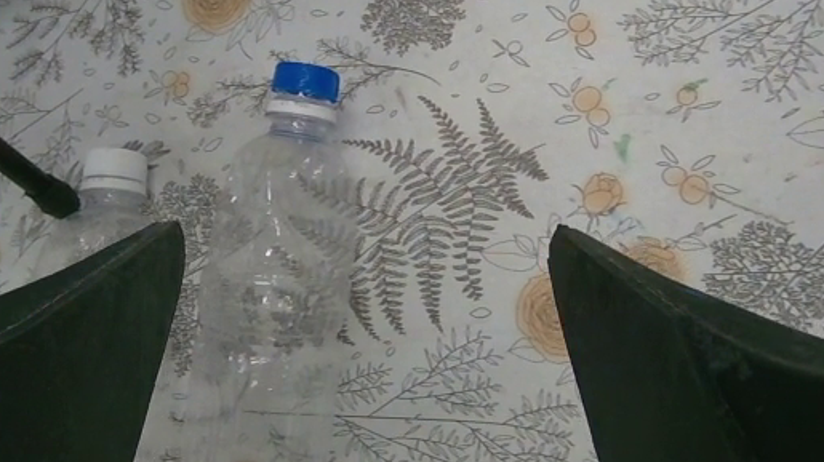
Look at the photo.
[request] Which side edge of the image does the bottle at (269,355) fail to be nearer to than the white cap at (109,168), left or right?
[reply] left
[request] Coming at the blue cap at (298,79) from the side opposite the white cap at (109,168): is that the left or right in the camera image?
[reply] right
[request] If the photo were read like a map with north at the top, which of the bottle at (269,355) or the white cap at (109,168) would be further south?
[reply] the bottle
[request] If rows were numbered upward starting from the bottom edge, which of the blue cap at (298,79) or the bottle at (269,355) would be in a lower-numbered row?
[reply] the bottle
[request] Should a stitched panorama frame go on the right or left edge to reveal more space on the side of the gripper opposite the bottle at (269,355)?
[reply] right
